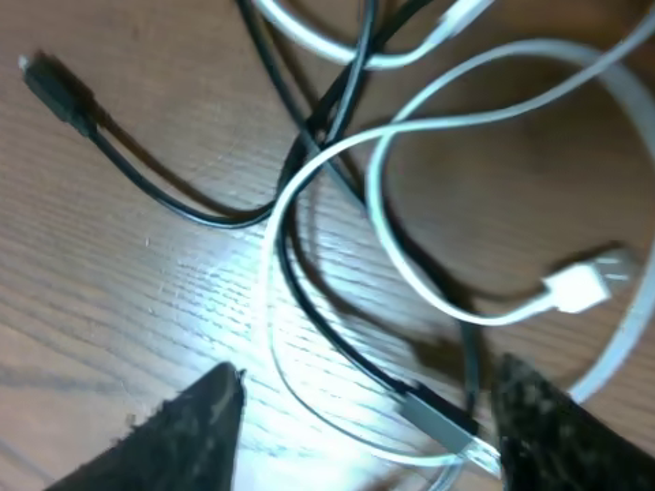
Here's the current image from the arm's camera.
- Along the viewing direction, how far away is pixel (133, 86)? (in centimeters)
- 17.2 cm.
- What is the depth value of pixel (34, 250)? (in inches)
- 7.8 in.
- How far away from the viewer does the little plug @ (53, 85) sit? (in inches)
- 6.9 in.
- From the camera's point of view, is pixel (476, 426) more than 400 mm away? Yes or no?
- No.
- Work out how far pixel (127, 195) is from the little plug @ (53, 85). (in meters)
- 0.048 m.
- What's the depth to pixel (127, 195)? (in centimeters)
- 18.3 cm.
